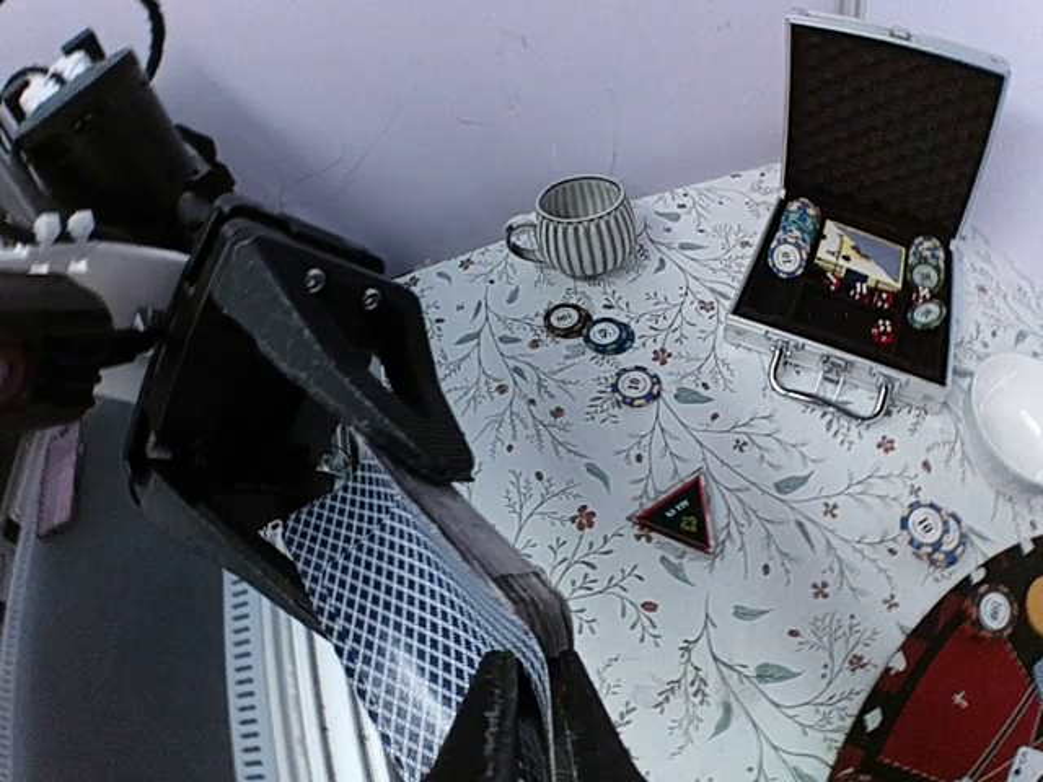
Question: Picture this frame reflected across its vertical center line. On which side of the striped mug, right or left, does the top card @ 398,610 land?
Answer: Right

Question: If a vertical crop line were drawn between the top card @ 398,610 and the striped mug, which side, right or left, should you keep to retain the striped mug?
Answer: Right

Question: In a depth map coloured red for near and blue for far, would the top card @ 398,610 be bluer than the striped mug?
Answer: No

